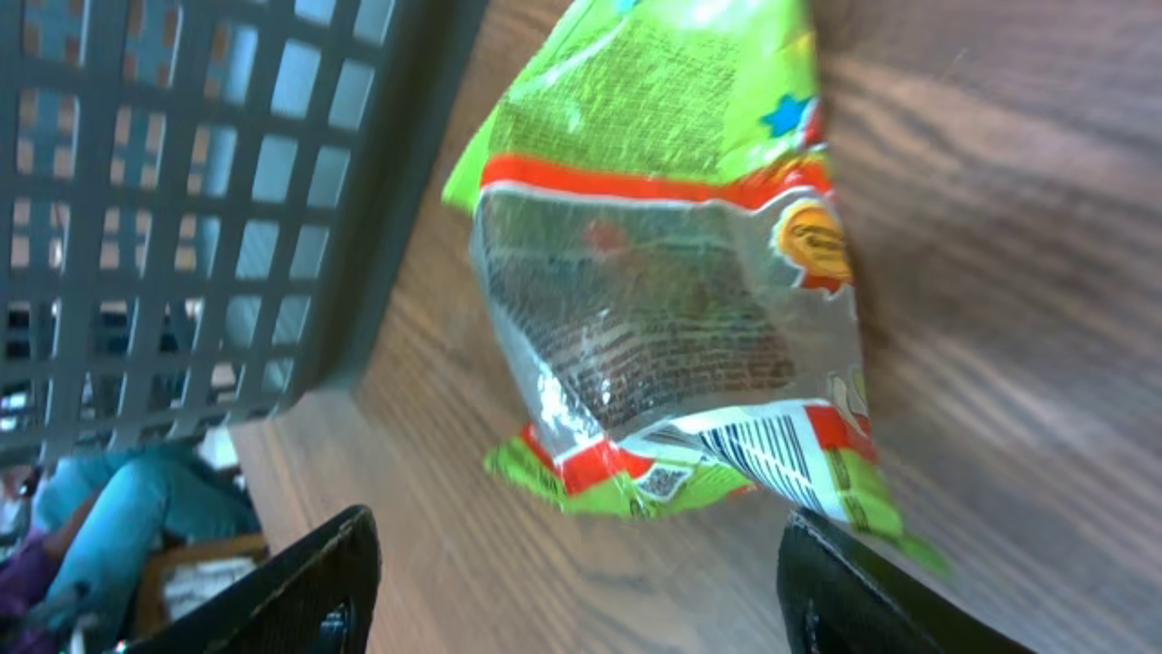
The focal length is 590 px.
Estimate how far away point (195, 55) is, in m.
0.19
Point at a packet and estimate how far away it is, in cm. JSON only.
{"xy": [640, 180], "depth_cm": 14.8}
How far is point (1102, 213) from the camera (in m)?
0.12
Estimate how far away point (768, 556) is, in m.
0.16
